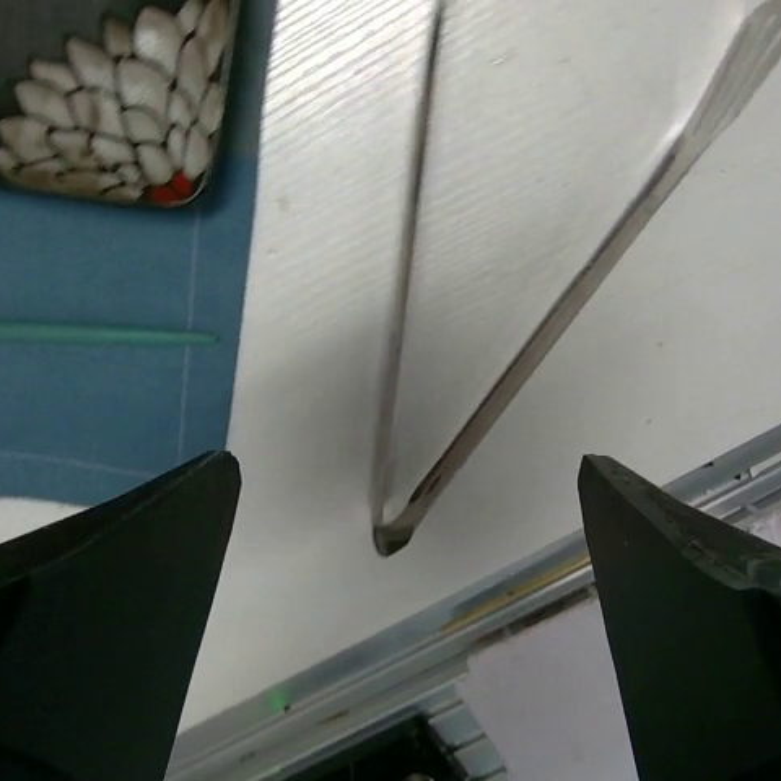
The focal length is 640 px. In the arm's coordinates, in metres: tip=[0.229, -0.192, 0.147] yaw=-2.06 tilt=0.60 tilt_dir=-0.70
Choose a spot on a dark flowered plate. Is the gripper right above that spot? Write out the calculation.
Dark flowered plate: at (88, 98)
Spot straight below the gripper: (375, 343)
Gap right in the image ≈ -0.100 m
Gap up in the image ≈ 0.095 m
Image right, in the arm's axes = (cos(yaw), sin(yaw)) = (cos(-2.06), sin(-2.06)) = (-0.470, -0.883)
Image up, in the arm's axes = (-sin(yaw), cos(yaw)) = (0.883, -0.470)
Move = gap right × image right + gap up × image up = -0.100 × (-0.470, -0.883) + 0.095 × (0.883, -0.470) = (0.131, 0.044) m
Target = tip + move = (0.229, -0.192) + (0.131, 0.044) = (0.360, -0.148) m
Distance to move = √(0.131² + 0.044²) = 0.138 m
Lined up (within 0.02 m)? 0.138 ≥ 0.02, so no
